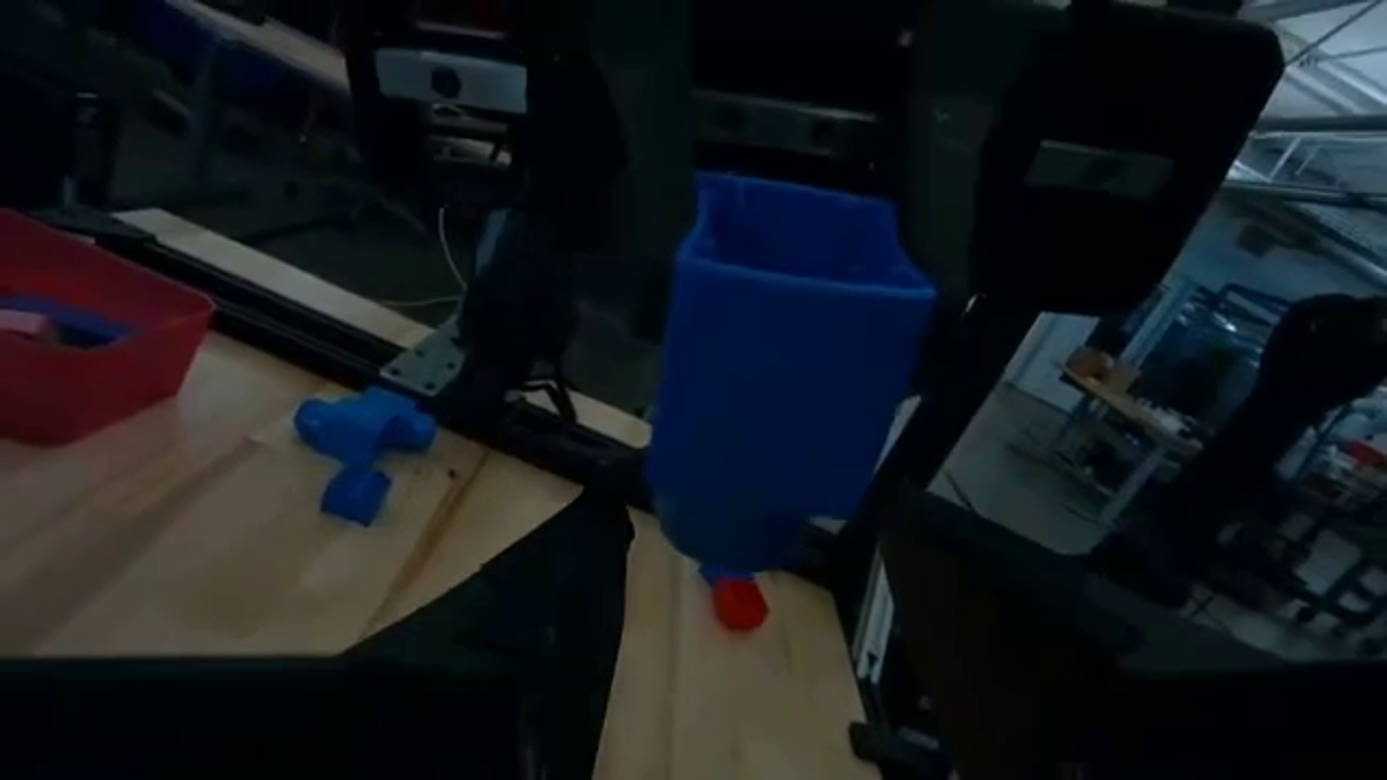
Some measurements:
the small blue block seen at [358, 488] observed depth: 45 centimetres
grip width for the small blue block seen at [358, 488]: 3 centimetres
